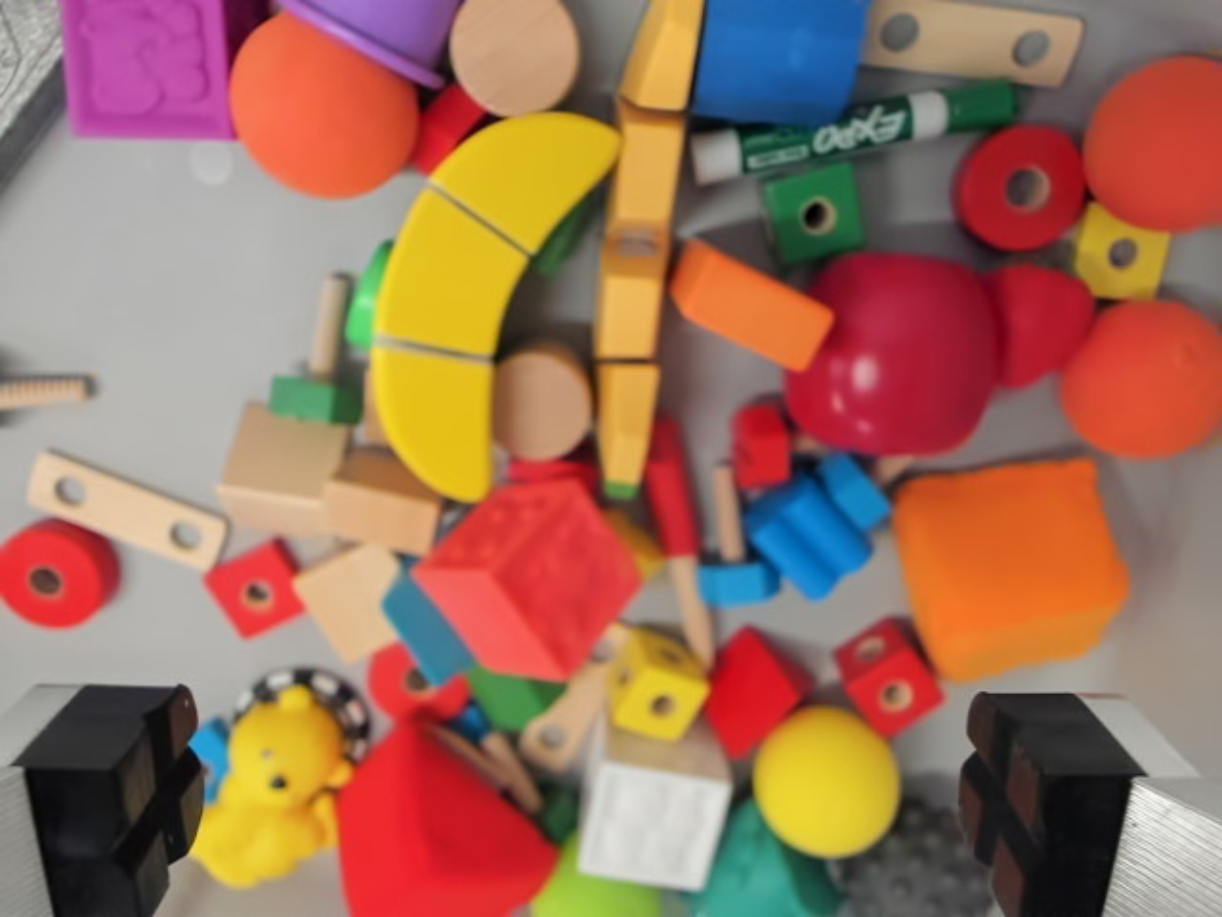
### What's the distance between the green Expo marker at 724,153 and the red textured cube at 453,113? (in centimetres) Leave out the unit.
10.0

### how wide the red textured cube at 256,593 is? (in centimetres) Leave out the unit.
3.8

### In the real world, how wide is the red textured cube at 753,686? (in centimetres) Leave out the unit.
4.5

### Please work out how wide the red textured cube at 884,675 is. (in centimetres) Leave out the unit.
3.5

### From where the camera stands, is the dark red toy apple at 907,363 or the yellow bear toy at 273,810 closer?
dark red toy apple

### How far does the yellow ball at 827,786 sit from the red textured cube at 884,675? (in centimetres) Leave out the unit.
5.2

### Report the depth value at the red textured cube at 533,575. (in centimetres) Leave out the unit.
35.1

